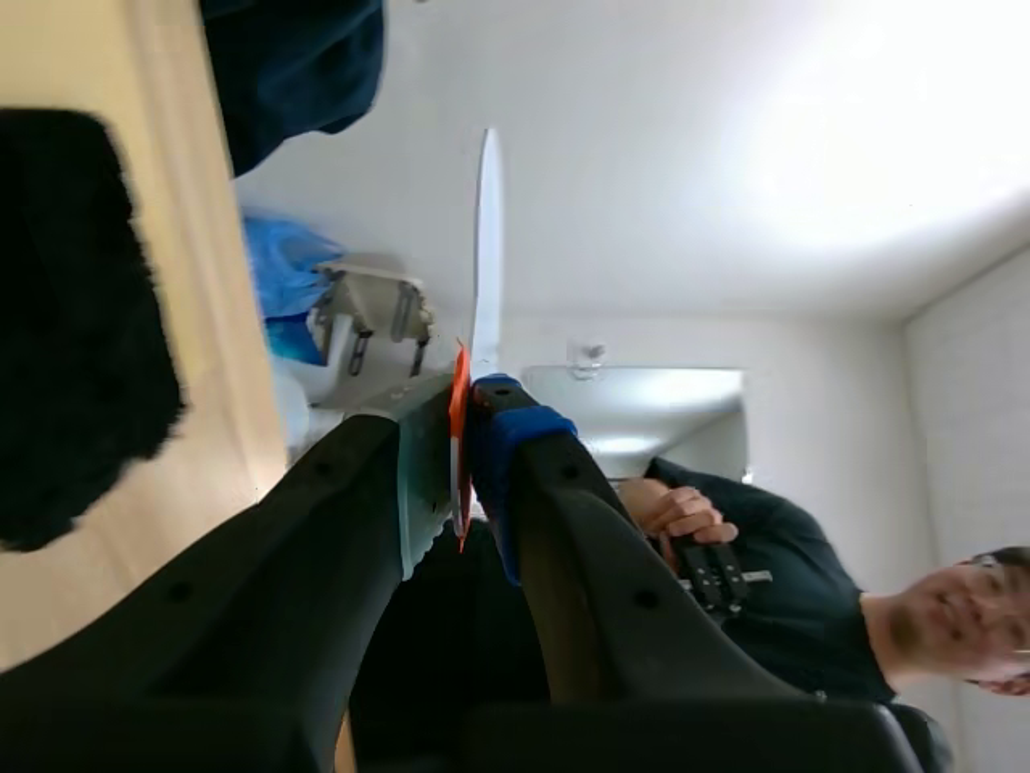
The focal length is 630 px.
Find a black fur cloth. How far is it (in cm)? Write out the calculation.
Location: (90, 403)
Opposite edges: (91, 118), (91, 503)
Span in pixels = 503 − 118 = 385 px
Real span ≈ 10.0 cm
Depth = focal length × real span ÷ span in pixels = 630 × 10.0 ÷ 385 = 16.4 cm
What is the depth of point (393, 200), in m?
1.757
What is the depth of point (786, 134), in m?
1.426
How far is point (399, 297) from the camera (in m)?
2.176
